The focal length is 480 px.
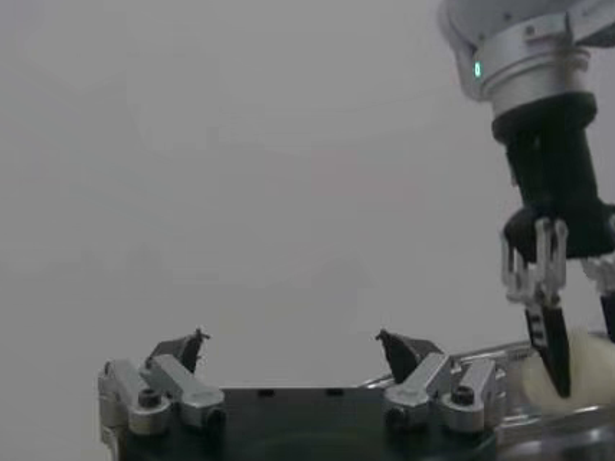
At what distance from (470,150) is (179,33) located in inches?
19.89

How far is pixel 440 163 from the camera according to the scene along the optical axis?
0.793 metres

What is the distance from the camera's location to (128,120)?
0.670 m

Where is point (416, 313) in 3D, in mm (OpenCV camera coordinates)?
(165, 126, 739)

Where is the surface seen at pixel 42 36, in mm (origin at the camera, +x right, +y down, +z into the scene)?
(-384, -280, 653)

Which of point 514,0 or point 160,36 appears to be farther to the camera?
point 160,36

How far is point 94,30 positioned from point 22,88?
13.5cm

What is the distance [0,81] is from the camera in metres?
0.629

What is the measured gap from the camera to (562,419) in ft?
0.886

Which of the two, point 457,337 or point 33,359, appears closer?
point 33,359

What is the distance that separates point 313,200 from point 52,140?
0.386 meters

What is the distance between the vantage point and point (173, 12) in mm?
710

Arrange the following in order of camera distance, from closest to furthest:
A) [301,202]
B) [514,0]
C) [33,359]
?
[514,0]
[33,359]
[301,202]

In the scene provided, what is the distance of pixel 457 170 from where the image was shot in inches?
31.54

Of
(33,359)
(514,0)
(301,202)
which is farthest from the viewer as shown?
(301,202)

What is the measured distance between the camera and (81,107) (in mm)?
654

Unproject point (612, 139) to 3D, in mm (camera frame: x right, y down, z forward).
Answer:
(561, -169, 920)

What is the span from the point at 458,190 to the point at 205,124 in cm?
42.1

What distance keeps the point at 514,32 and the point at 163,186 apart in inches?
19.61

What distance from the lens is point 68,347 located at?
60.7cm

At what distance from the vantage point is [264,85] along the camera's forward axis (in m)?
0.732

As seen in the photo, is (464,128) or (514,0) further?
(464,128)

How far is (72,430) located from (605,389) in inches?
23.48
